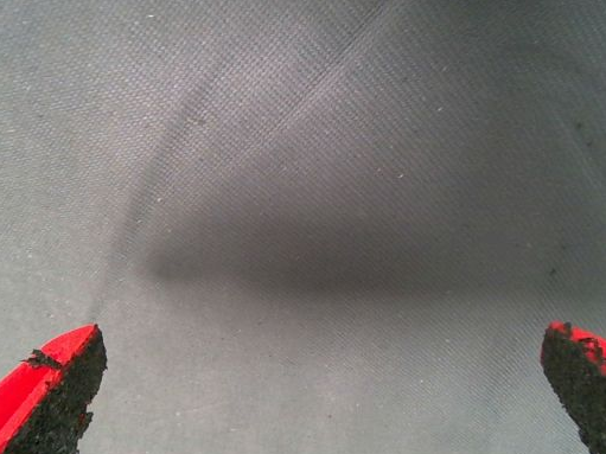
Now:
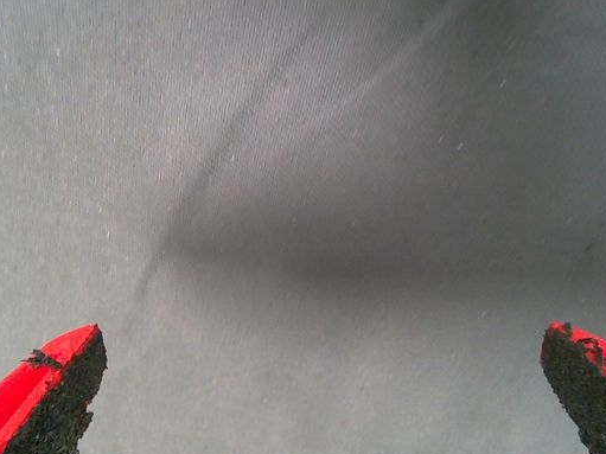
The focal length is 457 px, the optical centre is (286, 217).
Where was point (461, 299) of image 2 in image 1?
[422, 327]
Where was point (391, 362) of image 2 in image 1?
[358, 389]
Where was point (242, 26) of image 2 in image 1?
[148, 67]
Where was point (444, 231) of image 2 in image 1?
[394, 262]
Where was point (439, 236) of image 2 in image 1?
[390, 267]
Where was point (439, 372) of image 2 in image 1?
[408, 397]
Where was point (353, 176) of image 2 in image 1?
[291, 212]
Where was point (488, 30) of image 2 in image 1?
[415, 56]
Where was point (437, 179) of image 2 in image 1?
[380, 211]
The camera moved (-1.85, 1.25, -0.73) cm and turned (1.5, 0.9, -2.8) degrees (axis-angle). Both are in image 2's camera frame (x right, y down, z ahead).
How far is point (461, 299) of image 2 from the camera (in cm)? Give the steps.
Match in image 1: (422, 327)
Lens distortion: small
Corrected for the turn = (422, 327) rotated by (-1.5, -0.9, 2.8) degrees = (409, 346)
Shift in x = 409 - 461 = -52 px
Pixels from centre = 409 - 286 = 123 px
Depth = (focal length * move right - pixels from centre * move ahead) / shift = (457 * (-1.85) - 123 * (-0.73)) / (-52) = (-845.45 - (-89.79)) / (-52) = -755.66 / (-52) = 14.5 cm
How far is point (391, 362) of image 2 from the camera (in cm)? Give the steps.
Match in image 1: (358, 389)
Lens distortion: small
Corrected for the turn = (358, 389) rotated by (-1.5, -0.9, 2.8) degrees = (343, 406)
Shift in x = 343 - 391 = -48 px
Pixels from centre = 343 - 286 = 57 px
Depth = (focal length * move right - pixels from centre * move ahead) / shift = (457 * (-1.85) - 57 * (-0.73)) / (-48) = (-845.45 - (-41.61)) / (-48) = -803.84 / (-48) = 16.7 cm
